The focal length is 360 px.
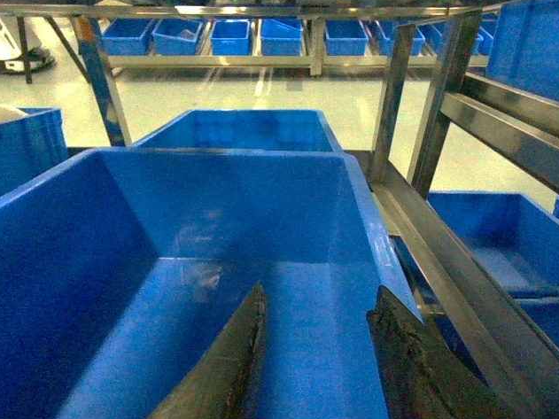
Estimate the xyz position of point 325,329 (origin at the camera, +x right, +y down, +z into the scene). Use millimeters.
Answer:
(55, 142, 416)

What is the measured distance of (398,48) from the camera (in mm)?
769

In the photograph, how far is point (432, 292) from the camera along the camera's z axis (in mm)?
538

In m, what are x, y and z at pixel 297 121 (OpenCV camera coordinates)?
(0.044, -0.214, 0.875)

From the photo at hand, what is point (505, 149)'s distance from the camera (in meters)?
0.55

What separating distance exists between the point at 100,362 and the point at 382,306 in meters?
0.39

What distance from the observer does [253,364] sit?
0.08 m

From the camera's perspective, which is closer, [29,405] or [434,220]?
[29,405]

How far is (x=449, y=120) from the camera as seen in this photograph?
2.598 ft

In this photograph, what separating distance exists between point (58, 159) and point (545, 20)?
1072 millimetres

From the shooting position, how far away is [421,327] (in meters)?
0.08

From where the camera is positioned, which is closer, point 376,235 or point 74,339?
point 376,235

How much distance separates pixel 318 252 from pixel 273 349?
17.3 centimetres

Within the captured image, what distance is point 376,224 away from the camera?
0.30 m

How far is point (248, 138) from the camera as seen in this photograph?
2.934ft

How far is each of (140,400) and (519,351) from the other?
0.39m

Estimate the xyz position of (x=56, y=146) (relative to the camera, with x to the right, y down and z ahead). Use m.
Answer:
(-0.539, -0.152, 0.873)

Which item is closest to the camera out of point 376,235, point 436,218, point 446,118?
point 376,235

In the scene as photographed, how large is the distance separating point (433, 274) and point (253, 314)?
0.53 meters

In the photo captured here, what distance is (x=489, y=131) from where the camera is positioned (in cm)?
58.8

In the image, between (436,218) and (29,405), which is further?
(436,218)

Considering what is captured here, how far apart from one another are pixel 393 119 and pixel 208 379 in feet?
2.83

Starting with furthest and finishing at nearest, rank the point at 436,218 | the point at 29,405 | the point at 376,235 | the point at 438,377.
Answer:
the point at 436,218, the point at 29,405, the point at 376,235, the point at 438,377
